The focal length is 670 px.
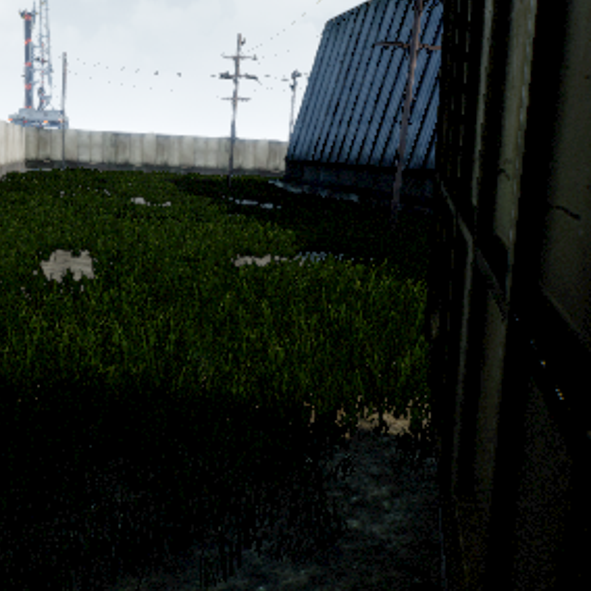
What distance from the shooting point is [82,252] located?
15427mm

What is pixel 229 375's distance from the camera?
21.9 ft

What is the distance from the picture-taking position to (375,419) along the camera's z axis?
691 centimetres

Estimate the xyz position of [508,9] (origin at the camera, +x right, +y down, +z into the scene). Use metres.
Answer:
(0.67, -0.94, 2.35)

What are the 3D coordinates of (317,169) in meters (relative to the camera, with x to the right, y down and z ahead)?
(1.04, -7.83, 42.45)

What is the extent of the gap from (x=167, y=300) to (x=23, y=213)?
11.4m

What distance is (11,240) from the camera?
14517 millimetres

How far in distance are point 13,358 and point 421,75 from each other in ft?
94.7

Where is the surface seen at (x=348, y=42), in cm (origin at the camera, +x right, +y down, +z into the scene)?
(291, -1556, 4245)

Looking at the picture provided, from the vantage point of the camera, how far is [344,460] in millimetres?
5395

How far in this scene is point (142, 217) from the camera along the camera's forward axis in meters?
20.7

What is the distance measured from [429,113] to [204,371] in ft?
87.0

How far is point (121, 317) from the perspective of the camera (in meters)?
8.33

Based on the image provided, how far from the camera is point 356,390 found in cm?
718

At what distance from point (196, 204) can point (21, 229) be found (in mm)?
12464

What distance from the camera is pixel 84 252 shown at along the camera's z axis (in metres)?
15.5
